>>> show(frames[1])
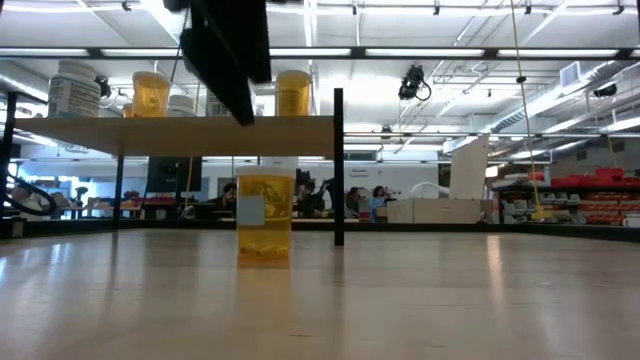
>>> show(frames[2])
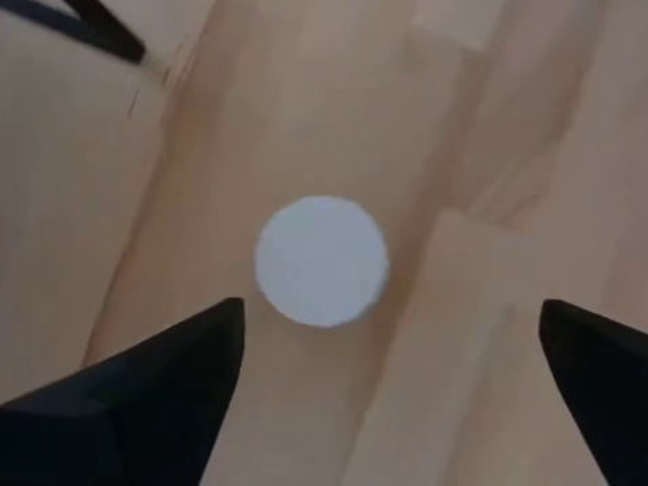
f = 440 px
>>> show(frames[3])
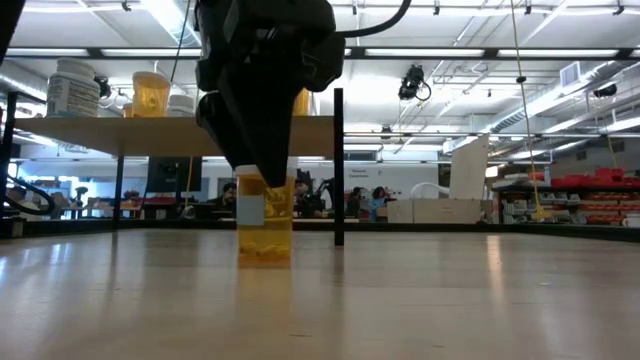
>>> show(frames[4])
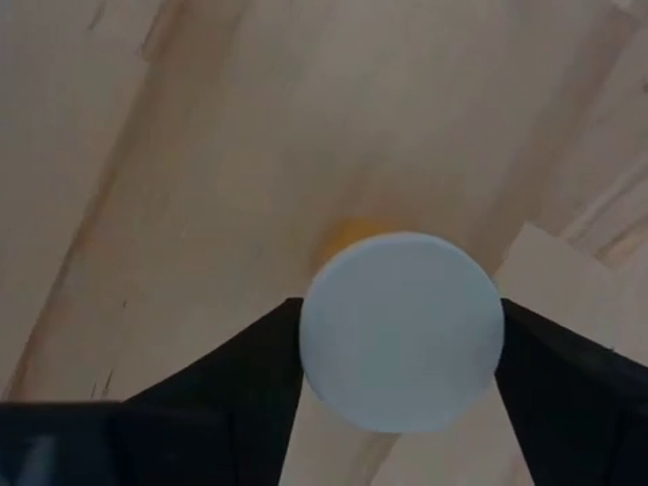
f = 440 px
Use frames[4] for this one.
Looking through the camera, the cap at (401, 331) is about 9.2 cm away.
